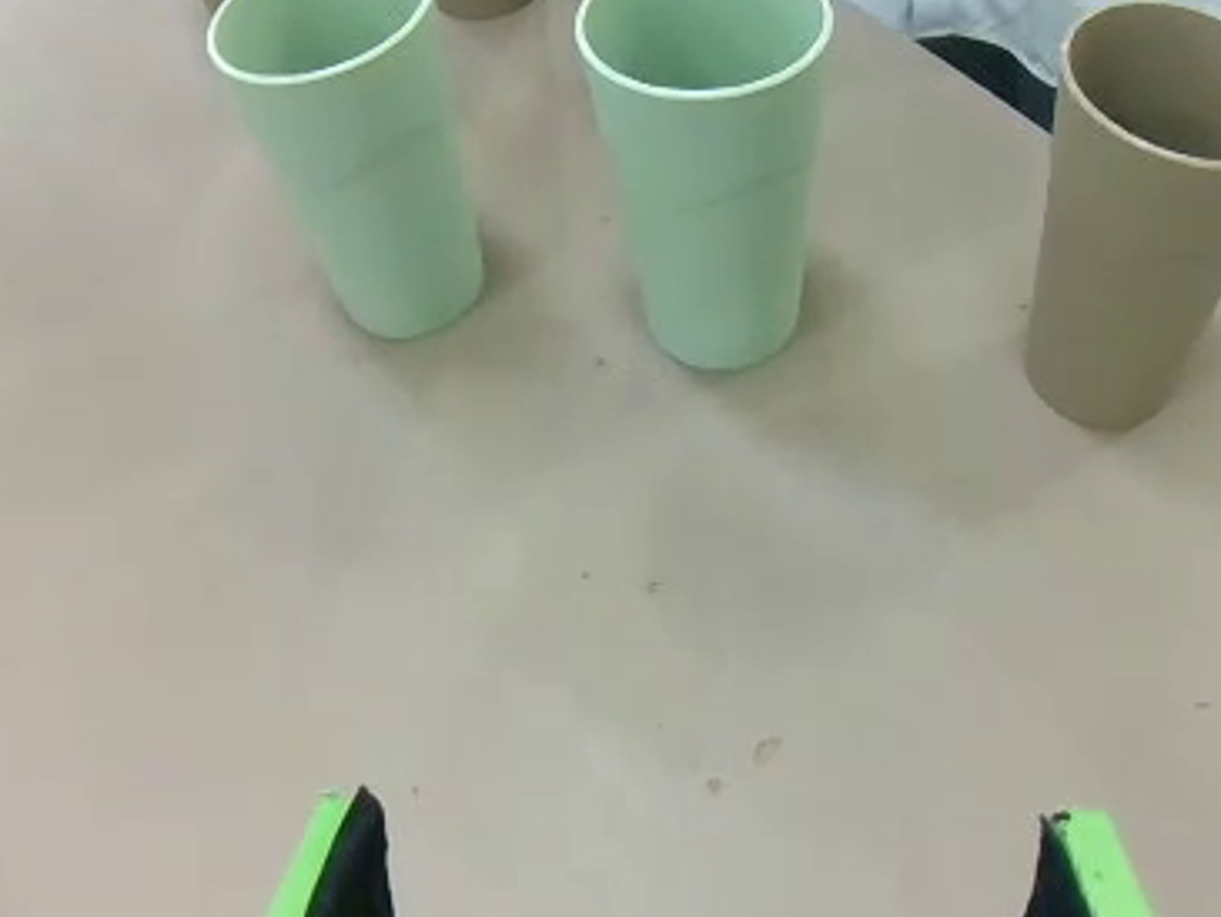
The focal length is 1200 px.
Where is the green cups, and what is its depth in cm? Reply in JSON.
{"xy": [349, 135], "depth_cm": 42.8}
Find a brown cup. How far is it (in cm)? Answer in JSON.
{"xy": [1165, 209], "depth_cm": 35.6}
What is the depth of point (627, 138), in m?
0.41
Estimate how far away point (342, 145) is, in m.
0.43
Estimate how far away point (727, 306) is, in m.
0.47
